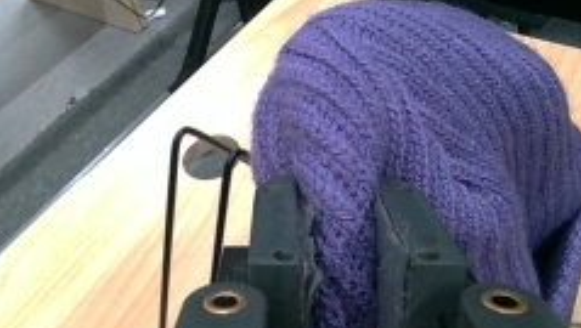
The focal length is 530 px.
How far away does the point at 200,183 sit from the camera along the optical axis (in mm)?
418

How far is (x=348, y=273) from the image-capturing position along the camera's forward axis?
89 millimetres

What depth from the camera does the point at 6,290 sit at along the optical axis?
37.4 centimetres

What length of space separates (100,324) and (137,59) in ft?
4.14

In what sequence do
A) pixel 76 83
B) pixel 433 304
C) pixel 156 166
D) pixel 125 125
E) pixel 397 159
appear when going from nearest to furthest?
pixel 433 304 < pixel 397 159 < pixel 156 166 < pixel 125 125 < pixel 76 83

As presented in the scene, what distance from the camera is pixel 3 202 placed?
3.990 ft

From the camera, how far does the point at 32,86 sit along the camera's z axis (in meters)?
1.49

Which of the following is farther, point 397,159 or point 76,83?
point 76,83

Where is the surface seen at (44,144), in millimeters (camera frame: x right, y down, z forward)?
(-622, -49, 1324)

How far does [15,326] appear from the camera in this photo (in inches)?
13.94

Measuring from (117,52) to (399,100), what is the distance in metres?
1.55

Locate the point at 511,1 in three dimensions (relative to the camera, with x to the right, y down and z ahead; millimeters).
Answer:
(544, -400, 1326)

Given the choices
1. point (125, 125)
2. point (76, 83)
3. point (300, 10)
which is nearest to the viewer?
point (300, 10)

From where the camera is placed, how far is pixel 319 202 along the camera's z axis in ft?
0.32

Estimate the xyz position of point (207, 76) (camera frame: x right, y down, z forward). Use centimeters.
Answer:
(-7.8, -8.2, 50.3)

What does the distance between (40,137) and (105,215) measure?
3.497ft

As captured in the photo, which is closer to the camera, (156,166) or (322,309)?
(322,309)

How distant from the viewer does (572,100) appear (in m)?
0.42

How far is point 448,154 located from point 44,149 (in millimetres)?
1367

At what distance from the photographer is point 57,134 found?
134.0 centimetres

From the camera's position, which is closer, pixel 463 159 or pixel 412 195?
pixel 412 195

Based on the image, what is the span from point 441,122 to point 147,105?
4.359ft

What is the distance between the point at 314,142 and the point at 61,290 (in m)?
0.33
